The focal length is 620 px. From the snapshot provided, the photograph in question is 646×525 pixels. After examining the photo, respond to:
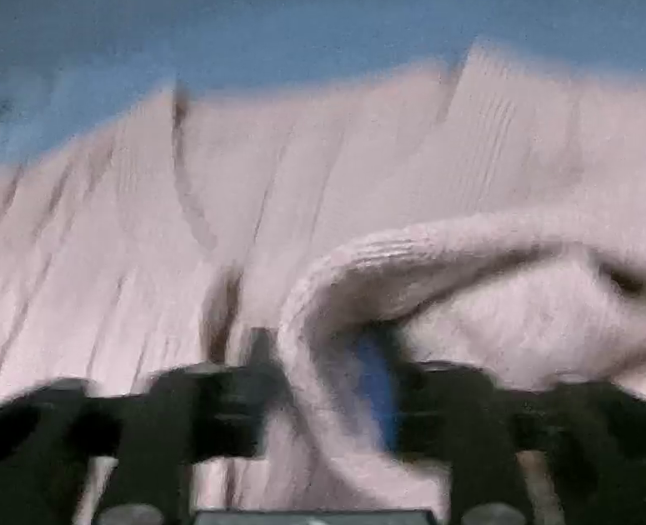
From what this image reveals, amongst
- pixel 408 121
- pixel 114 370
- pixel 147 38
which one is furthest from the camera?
pixel 147 38

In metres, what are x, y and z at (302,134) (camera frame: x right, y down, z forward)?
(-0.009, -0.059, 0.283)

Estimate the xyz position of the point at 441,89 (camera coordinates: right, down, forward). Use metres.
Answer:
(0.054, -0.079, 0.273)

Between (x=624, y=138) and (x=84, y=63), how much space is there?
41.0 cm

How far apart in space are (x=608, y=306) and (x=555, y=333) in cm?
1.5

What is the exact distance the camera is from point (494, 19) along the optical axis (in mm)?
322

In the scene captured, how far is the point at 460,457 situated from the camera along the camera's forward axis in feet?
0.238

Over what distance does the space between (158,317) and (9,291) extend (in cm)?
8.9

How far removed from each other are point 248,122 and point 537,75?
14.1cm

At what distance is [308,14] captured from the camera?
0.399 meters

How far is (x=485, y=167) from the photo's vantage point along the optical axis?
0.752 feet

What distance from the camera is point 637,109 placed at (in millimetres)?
221

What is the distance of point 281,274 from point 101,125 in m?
0.206

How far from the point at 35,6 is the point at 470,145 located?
679mm

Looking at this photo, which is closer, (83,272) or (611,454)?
(611,454)

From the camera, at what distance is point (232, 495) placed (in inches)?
6.29

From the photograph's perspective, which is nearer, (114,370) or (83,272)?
(114,370)

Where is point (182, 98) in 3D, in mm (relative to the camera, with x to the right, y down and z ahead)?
(-77, -89, 326)

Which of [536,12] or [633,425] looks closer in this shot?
[633,425]

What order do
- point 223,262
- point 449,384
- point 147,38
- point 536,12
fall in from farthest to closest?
point 147,38
point 536,12
point 223,262
point 449,384

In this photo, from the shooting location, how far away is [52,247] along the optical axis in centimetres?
27.0

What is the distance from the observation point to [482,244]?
135mm

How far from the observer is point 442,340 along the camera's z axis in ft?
0.453
